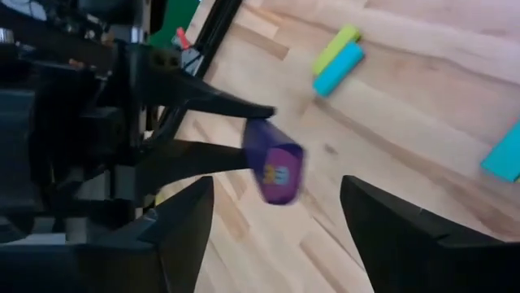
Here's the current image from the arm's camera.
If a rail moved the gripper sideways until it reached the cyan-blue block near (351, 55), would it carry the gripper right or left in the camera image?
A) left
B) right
B)
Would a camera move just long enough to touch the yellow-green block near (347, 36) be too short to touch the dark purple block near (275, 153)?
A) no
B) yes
A)
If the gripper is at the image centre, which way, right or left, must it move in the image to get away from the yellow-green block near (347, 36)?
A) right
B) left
B)
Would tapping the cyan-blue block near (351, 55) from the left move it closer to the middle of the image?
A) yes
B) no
B)
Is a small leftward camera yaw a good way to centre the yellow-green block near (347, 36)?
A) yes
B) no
B)
